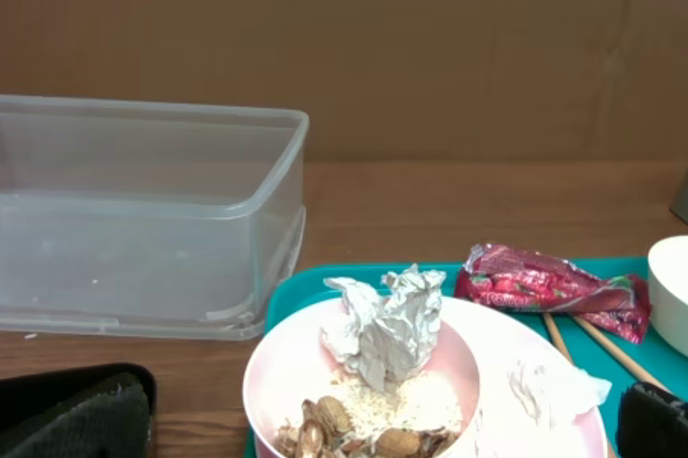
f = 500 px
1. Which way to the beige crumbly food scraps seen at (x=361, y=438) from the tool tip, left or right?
Easy: left.
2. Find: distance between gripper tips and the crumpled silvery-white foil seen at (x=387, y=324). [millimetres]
158 mm in a straight line.
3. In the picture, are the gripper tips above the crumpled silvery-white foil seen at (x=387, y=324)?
No.
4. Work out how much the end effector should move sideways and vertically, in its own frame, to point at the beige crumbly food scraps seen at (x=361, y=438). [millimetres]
Move the gripper 11 mm left and 126 mm down.
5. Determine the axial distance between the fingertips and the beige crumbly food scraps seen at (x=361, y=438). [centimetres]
9.9 cm.
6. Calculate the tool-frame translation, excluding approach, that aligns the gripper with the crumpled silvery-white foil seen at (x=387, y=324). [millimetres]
Go 2 mm right and 84 mm down.
